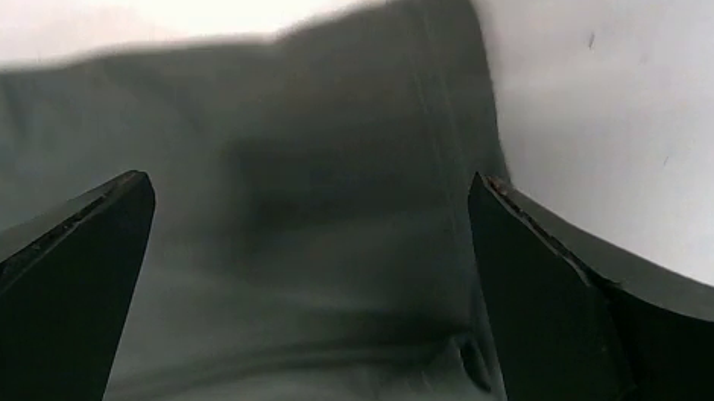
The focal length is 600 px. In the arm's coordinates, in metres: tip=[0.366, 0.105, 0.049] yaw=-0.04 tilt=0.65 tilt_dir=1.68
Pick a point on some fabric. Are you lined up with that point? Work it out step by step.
Fabric: pixel (309, 337)
Where the gripper would land, going straight down: (329, 145)
Gap right in the image ≈ -0.007 m
Gap up in the image ≈ -0.070 m
Image right, in the arm's axes = (cos(yaw), sin(yaw)) = (cos(-0.04), sin(-0.04)) = (0.999, -0.040)
Image up, in the arm's axes = (-sin(yaw), cos(yaw)) = (0.040, 0.999)
Move = gap right × image right + gap up × image up = -0.007 × (0.999, -0.040) + (-0.070) × (0.040, 0.999) = (-0.010, -0.070) m
New position = tip + move = (0.366, 0.105) + (-0.010, -0.070) = (0.356, 0.035) m
Length of the move = √((-0.010)² + (-0.070)²) = 0.071 m
Lined up (within 0.02 m)? 0.071 ≥ 0.02, so no
